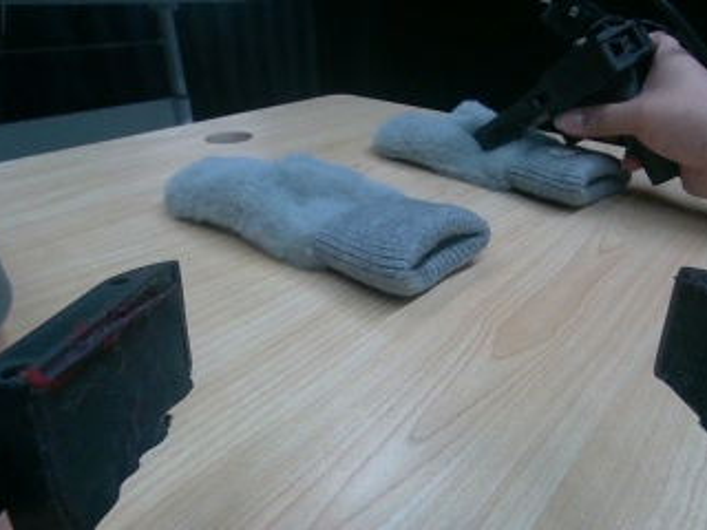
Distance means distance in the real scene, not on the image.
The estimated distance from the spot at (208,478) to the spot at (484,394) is 10.5 cm.
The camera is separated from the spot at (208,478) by 16.0 cm.
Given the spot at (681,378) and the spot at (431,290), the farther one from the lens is the spot at (431,290).
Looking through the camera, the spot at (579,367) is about 19.8 cm away.
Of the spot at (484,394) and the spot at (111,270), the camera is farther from the spot at (111,270).
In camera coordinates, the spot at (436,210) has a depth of 25.1 cm.
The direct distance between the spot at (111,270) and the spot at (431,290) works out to 18.2 cm.
